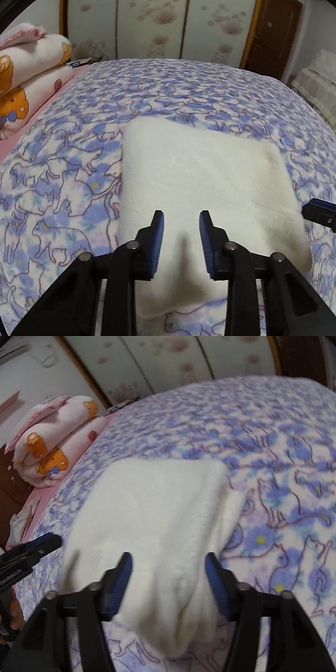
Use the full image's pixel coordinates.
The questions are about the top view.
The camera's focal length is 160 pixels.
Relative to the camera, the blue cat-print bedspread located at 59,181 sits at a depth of 221 millimeters.
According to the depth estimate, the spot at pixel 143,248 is 82 millimeters from the camera.
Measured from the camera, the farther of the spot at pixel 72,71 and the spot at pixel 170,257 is the spot at pixel 72,71.
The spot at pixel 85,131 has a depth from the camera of 310 millimeters.
